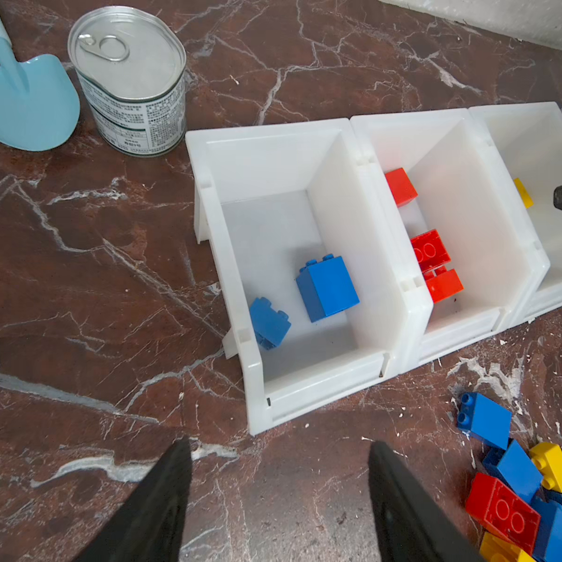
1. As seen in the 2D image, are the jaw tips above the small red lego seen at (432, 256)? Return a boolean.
False.
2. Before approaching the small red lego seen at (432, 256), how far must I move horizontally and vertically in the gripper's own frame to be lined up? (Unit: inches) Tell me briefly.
Move 5.7in right and 1.0in down.
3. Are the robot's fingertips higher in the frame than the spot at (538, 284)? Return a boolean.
False.
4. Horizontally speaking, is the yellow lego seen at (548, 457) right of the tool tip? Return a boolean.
true
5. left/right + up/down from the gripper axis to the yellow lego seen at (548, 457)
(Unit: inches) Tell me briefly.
It's 9.5in right and 6.7in down in the gripper's frame.
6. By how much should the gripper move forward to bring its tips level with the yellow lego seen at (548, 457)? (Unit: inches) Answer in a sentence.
The along-axis distance from the fingertips to the yellow lego seen at (548, 457) works out to 4.7in.
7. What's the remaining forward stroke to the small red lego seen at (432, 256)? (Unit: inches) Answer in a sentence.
The axial distance from the jaws to the small red lego seen at (432, 256) is 8.1in.
